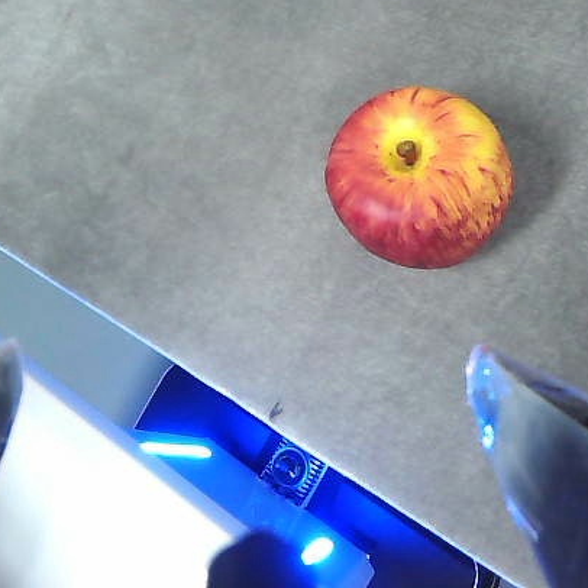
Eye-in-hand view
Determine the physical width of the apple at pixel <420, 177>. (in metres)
0.072 metres
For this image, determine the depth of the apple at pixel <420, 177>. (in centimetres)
24.5 centimetres
